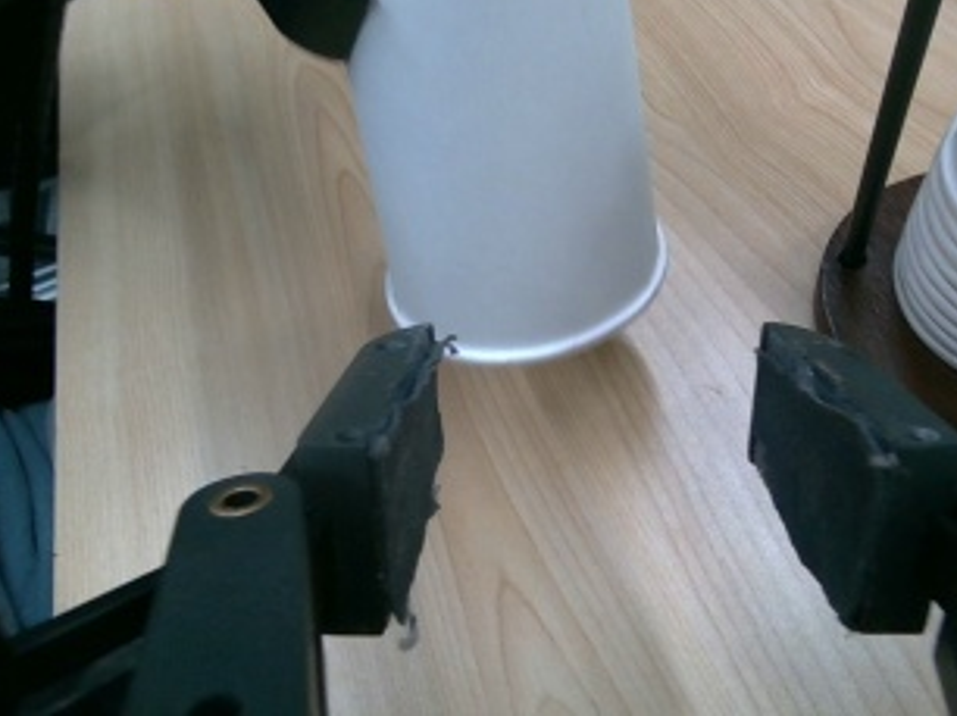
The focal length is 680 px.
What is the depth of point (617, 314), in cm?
16.5
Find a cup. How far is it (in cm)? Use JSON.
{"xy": [508, 154], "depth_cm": 13.0}
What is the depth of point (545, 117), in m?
0.13
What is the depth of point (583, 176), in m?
0.14
